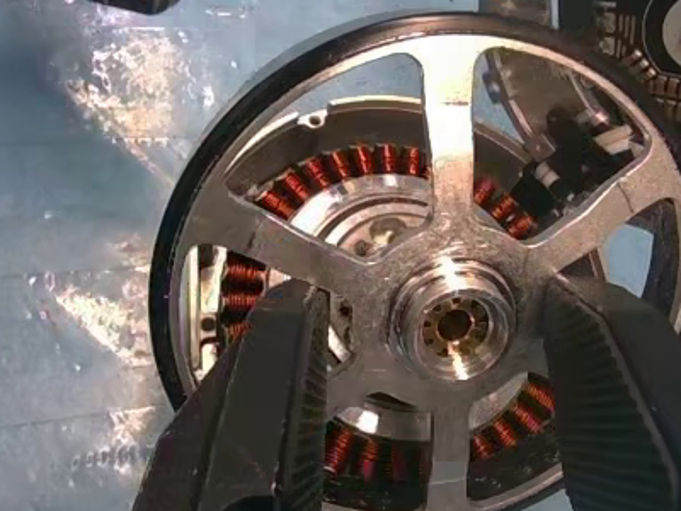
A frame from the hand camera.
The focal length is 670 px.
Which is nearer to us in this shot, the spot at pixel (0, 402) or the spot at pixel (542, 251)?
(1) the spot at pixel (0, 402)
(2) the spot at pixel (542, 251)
(2)
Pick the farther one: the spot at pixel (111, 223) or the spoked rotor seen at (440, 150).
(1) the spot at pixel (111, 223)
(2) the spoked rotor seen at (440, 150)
(1)
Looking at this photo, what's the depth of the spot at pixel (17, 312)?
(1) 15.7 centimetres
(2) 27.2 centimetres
(1)
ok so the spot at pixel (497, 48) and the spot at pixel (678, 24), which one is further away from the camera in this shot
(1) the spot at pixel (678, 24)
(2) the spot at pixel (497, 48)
(1)
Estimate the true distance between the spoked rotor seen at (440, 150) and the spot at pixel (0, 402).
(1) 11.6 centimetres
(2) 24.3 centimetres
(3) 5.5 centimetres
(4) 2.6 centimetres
(1)
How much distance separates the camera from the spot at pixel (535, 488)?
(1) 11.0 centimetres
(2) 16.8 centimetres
(1)
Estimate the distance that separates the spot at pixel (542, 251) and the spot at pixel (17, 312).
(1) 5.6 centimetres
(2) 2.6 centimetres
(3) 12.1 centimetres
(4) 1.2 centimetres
(3)
